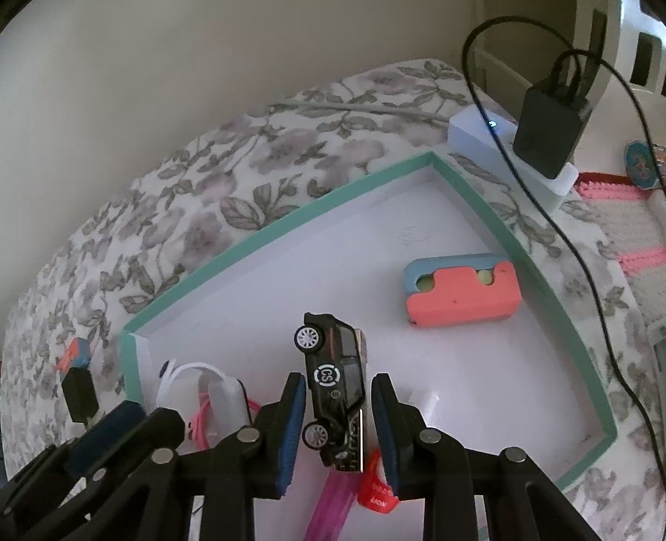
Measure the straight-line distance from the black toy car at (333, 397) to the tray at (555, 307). My estimate is 13.6 cm.
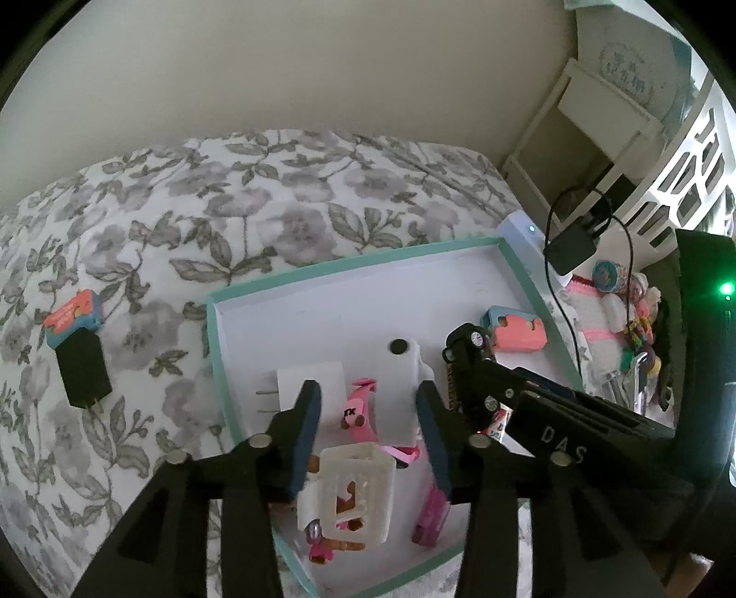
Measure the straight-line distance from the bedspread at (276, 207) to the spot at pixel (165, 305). My estimate is 14.1 cm.
